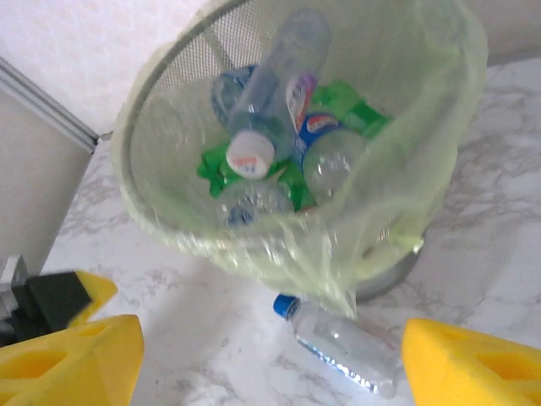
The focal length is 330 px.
Operator: Does steering the gripper right carry it away from the blue label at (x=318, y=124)?
[A] No
[B] Yes
Robot: A
Operator: When the blue cap at (x=284, y=304) is the comparison point, does the blue label sit farther from the camera or closer to it?
[A] closer
[B] farther
Robot: A
Operator: Should the blue label go down or up in the frame in order to reach the blue cap at (x=284, y=304)?
[A] down
[B] up
Robot: A
Operator: The blue cap at (x=284, y=304) won't move. To reach it, does the bottle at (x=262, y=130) go up or down in the image?
[A] up
[B] down
Robot: B
Operator: The bottle stays put; to reach it, must the blue cap at (x=284, y=304) move farther from the camera or closer to it?
[A] closer
[B] farther
Robot: A
Operator: Which side of the blue cap at (x=284, y=304) are the jaws on in the picture, left or right?
[A] left
[B] right
Robot: A
